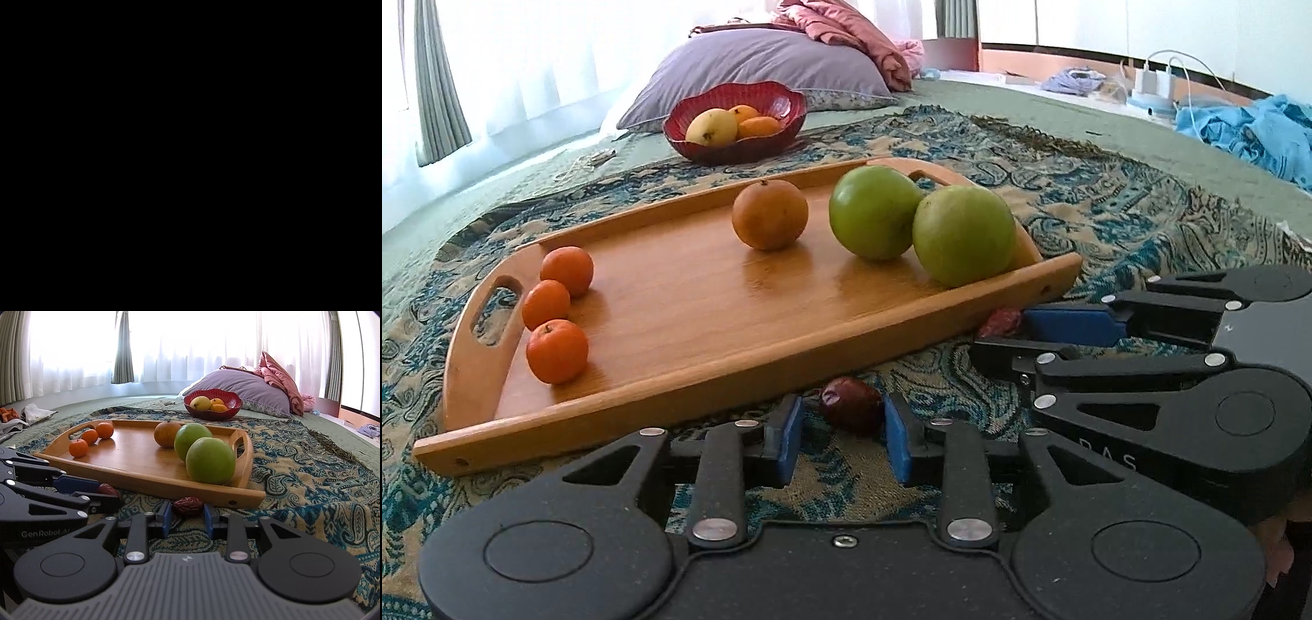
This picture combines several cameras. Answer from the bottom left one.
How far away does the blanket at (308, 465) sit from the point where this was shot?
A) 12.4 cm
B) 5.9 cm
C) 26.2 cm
C) 26.2 cm
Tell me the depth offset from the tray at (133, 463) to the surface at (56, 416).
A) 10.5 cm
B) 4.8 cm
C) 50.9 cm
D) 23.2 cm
C) 50.9 cm
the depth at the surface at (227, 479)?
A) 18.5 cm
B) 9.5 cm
A) 18.5 cm
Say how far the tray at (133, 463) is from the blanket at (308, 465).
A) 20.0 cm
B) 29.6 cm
B) 29.6 cm
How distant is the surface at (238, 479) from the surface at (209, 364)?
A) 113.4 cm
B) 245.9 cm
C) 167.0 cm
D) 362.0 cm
C) 167.0 cm
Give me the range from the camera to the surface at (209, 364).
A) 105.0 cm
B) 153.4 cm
B) 153.4 cm
